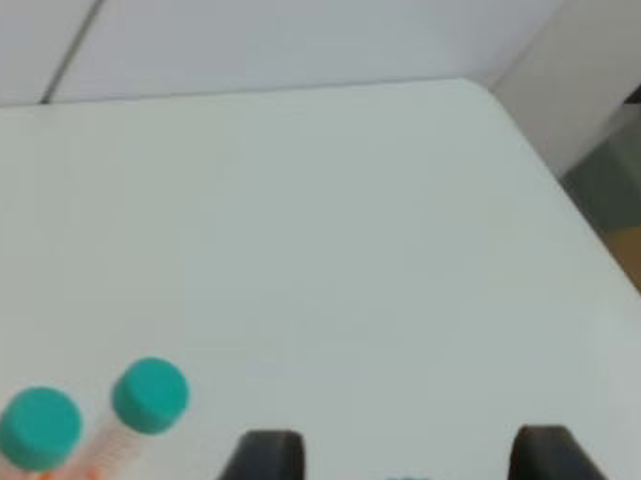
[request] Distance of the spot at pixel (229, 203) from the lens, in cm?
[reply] 56 cm
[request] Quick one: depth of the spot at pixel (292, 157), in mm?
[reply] 605 mm
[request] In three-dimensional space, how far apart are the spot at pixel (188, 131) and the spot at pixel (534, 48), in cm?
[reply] 32 cm
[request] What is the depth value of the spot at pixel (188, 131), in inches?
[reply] 23 in
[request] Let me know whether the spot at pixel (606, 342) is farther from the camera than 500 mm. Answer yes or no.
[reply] Yes
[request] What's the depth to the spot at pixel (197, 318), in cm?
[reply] 50 cm
